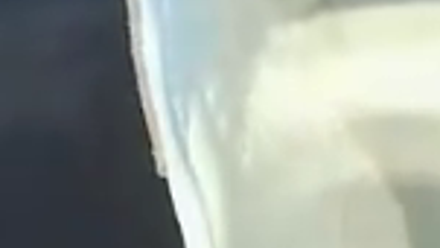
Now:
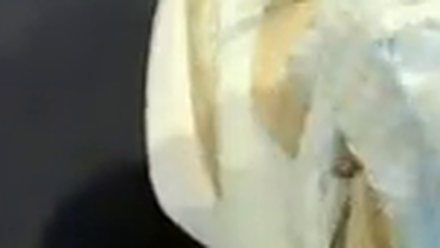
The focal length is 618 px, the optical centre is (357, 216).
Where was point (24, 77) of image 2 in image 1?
out of view
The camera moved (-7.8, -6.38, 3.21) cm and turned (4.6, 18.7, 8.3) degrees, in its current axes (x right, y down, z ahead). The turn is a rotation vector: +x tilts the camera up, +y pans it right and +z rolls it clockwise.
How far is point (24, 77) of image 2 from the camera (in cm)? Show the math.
Same point in image 1: out of view, so can't triangulate
Depth by eye ≈ 15.8 cm
